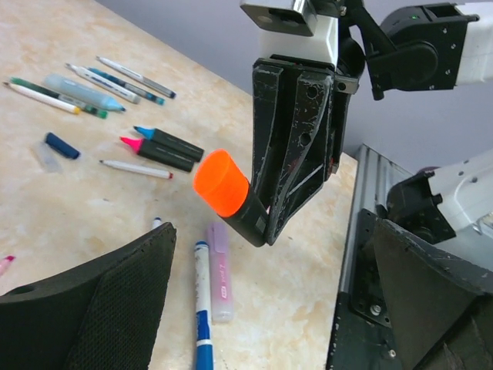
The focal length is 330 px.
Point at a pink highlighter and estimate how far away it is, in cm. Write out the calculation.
Position in the image: (217, 233)
Edges: (217, 222), (223, 321)
Size in the image = sqrt((223 - 217)^2 + (321 - 222)^2) = 99 px
Actual size: about 11.4 cm
Distance from the camera = focal length * actual size / size in the image = 330 * 11.4 / 99 = 38.0 cm
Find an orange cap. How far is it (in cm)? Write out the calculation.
Position in the image: (219, 179)
Edges: (205, 199), (237, 168)
Size in the image = sqrt((237 - 205)^2 + (199 - 168)^2) = 45 px
Actual size: about 2.4 cm
Distance from the camera = focal length * actual size / size in the image = 330 * 2.4 / 45 = 17.6 cm
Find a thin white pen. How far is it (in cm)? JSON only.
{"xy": [45, 99], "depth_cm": 41.9}
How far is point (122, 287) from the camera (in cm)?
9.5
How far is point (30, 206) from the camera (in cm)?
33.1
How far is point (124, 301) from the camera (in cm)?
9.6
